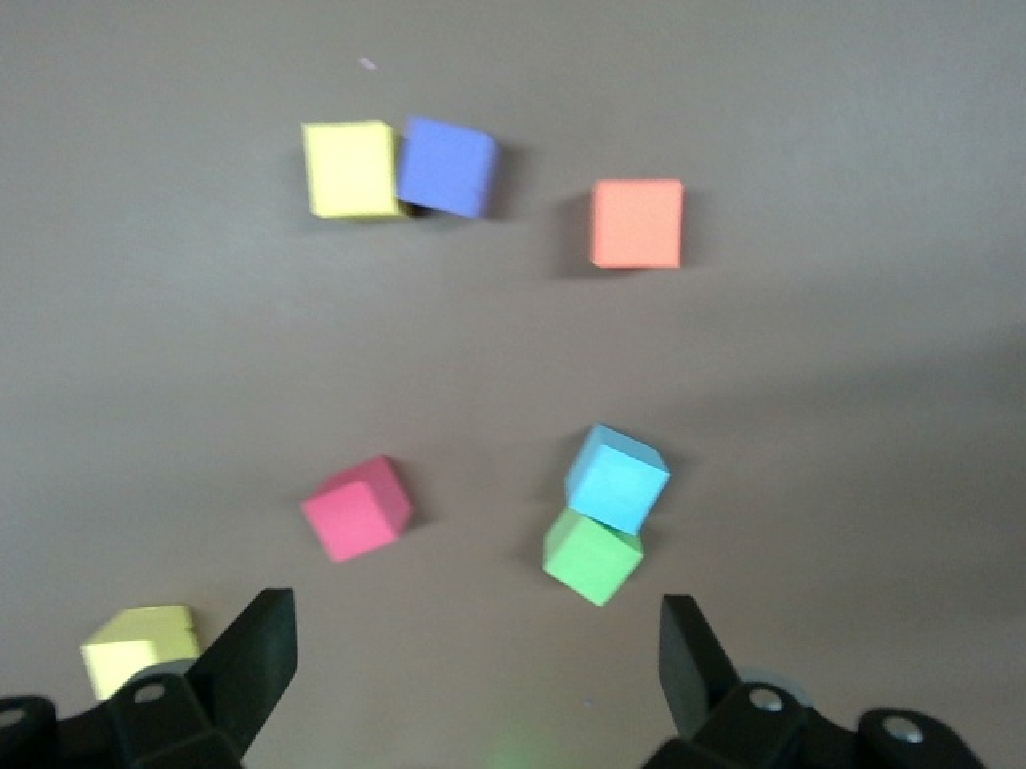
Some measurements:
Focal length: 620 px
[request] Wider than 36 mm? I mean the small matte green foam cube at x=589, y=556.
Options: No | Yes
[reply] Yes
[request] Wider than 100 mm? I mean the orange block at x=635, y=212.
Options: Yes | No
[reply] No
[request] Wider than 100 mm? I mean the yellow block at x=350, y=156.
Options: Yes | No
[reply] No
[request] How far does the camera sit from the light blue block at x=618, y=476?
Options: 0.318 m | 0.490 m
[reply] 0.490 m
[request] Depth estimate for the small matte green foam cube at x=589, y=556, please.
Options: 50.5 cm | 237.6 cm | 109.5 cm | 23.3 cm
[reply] 50.5 cm
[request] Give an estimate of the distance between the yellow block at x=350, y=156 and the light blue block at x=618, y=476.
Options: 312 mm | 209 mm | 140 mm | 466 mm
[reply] 312 mm
